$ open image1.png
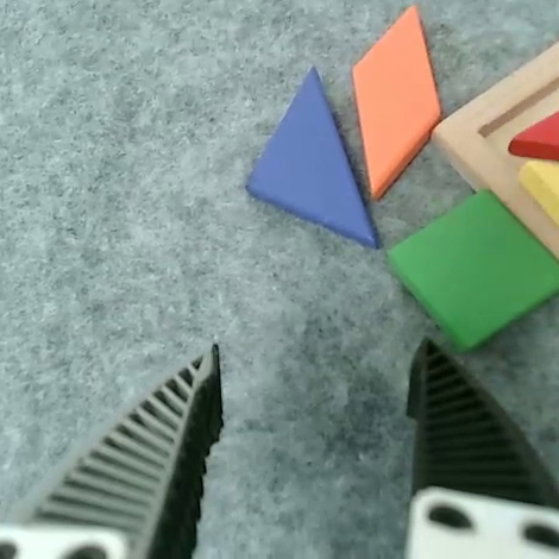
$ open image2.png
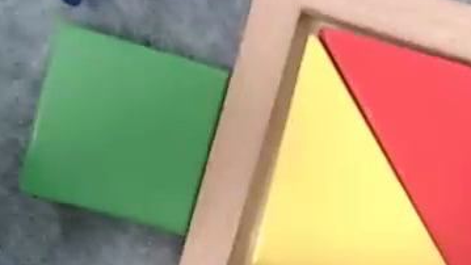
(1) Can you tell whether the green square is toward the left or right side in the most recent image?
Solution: left
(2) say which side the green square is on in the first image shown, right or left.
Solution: right
